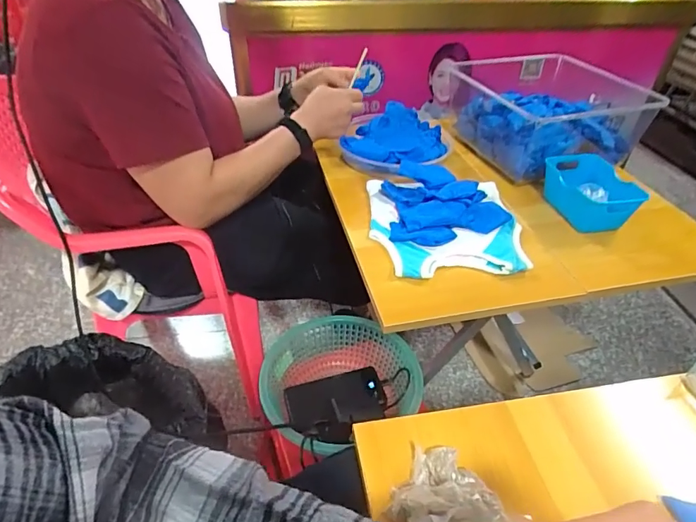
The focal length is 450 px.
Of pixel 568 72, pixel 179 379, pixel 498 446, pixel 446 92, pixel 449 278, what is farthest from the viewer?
pixel 446 92

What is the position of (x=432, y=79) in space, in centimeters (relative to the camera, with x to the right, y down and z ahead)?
(22.4, -48.2, 120.2)

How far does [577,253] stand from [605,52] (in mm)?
862

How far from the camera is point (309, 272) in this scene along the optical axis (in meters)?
0.926

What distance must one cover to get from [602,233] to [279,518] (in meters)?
0.678

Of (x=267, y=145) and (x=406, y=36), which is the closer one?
(x=267, y=145)

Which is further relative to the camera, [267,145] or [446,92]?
[446,92]

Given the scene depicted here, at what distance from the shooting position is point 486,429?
1.534 ft

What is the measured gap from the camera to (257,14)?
1021 mm

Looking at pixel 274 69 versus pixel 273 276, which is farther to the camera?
pixel 274 69

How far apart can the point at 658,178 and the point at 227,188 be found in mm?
1893

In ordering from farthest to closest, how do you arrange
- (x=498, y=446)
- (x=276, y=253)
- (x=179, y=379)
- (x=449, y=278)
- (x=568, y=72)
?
(x=568, y=72), (x=276, y=253), (x=179, y=379), (x=449, y=278), (x=498, y=446)

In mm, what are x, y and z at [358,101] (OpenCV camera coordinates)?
(19, -285, 812)

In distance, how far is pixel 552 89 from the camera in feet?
3.782

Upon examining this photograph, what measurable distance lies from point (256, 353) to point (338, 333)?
234mm

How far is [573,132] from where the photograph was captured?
793mm

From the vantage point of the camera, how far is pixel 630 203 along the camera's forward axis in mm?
689

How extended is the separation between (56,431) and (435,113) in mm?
1196

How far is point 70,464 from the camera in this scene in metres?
0.256

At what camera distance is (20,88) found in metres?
0.649

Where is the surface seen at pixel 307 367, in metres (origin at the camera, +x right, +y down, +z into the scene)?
(-0.072, 0.188, 0.797)

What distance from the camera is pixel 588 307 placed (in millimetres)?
1304

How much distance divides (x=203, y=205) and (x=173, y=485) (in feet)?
1.725
